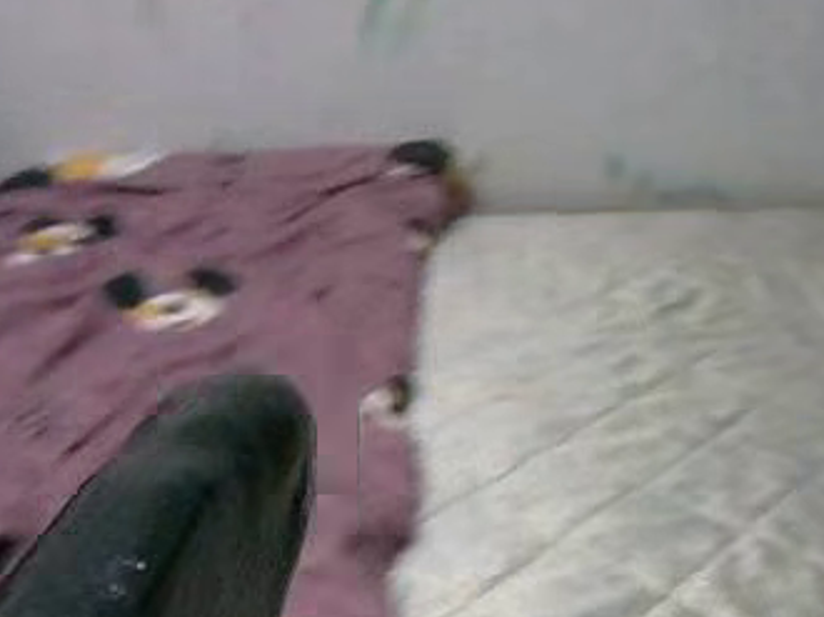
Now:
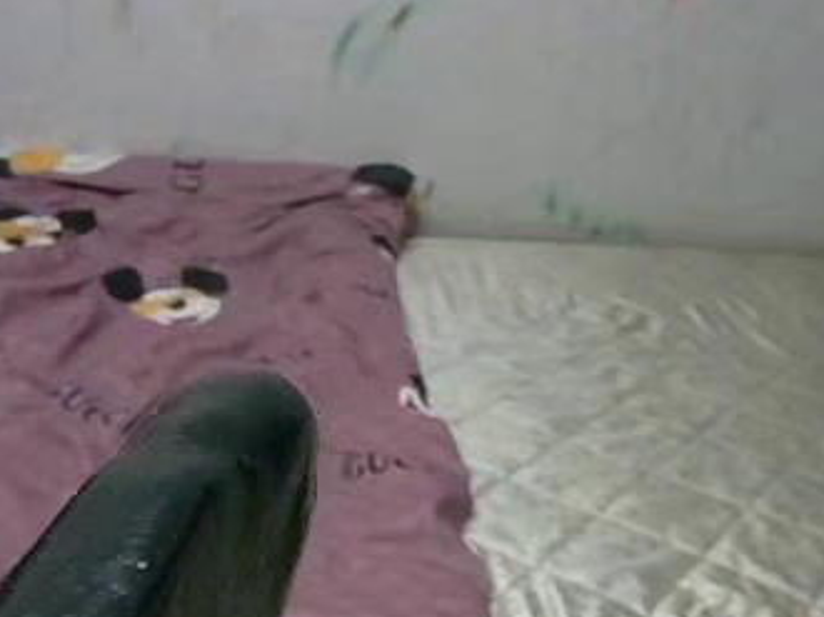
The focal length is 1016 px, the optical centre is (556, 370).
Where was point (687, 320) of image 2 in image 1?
[747, 294]
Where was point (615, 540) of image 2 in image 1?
[566, 574]
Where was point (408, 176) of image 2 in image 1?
[442, 151]
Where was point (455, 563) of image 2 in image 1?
[356, 606]
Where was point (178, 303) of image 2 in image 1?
[176, 307]
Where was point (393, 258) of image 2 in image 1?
[430, 241]
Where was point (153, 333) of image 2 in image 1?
[138, 342]
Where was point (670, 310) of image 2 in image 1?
[729, 283]
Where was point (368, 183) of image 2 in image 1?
[405, 162]
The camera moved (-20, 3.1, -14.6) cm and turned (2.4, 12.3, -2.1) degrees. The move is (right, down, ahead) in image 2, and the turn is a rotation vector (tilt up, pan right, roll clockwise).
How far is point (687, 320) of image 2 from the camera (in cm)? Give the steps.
In image 1: (747, 294)
Lens distortion: small
Without the rotation = (747, 294) rotated by (-2.4, -12.3, 2.1) degrees = (528, 341)
Parallax in x = 528 − 687 = -159 px
Pixels from centre = 528 − 556 = -28 px
Depth = (focal length × move right − pixels from centre × move ahead) ÷ parallax = (1016 × (-20) − (-28) × (-14.6)) ÷ (-159) = (-20320 − 408.8) ÷ (-159) = -20728.8 ÷ (-159) = 130.4 cm
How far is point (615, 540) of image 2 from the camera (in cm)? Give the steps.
In image 1: (566, 574)
Lens distortion: small
Without the rotation = (566, 574) rotated by (-2.4, -12.3, 2.1) degrees = (335, 620)
Parallax in x = 335 − 615 = -280 px
Pixels from centre = 335 − 556 = -221 px
Depth = (focal length × move right − pixels from centre × move ahead) ÷ parallax = (1016 × (-20) − (-221) × (-14.6)) ÷ (-280) = (-20320 − 3226.6) ÷ (-280) = -23546.6 ÷ (-280) = 84.1 cm
